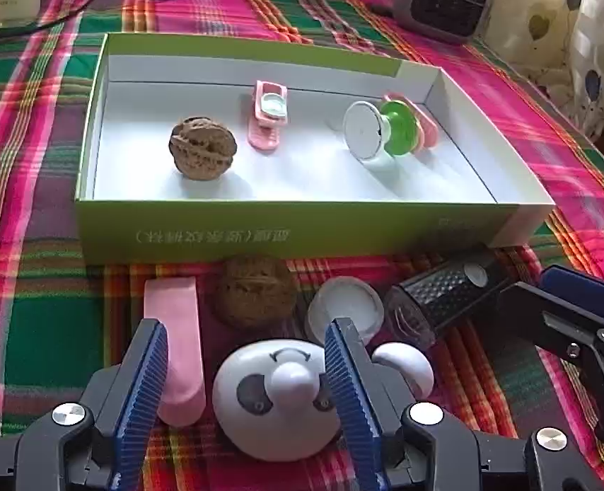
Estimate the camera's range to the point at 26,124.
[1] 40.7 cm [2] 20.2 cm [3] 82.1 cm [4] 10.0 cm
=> 2
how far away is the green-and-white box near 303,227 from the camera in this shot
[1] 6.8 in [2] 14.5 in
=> 1
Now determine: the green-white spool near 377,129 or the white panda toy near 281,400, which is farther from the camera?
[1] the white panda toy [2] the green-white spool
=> 2
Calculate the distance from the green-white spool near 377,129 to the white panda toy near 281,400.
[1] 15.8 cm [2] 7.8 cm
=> 1
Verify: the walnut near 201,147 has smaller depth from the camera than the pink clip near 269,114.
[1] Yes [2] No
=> 1
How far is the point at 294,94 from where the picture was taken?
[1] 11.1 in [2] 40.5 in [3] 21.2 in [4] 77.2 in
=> 1
